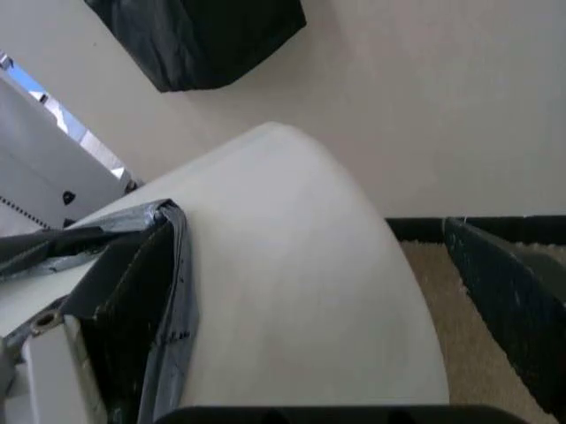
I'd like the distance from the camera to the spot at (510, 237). The camera sees the spot at (510, 237) at a depth of 17.6 inches.
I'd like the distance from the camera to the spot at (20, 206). The camera sees the spot at (20, 206) at a depth of 42.9 inches.
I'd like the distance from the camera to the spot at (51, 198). The camera sees the spot at (51, 198) at a depth of 45.8 inches.
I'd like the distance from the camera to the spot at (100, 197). The camera sees the spot at (100, 197) at a depth of 51.1 inches.
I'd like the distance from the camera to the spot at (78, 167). The camera sees the spot at (78, 167) at a depth of 48.6 inches.
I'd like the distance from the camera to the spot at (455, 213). The camera sees the spot at (455, 213) at a depth of 18.3 inches.
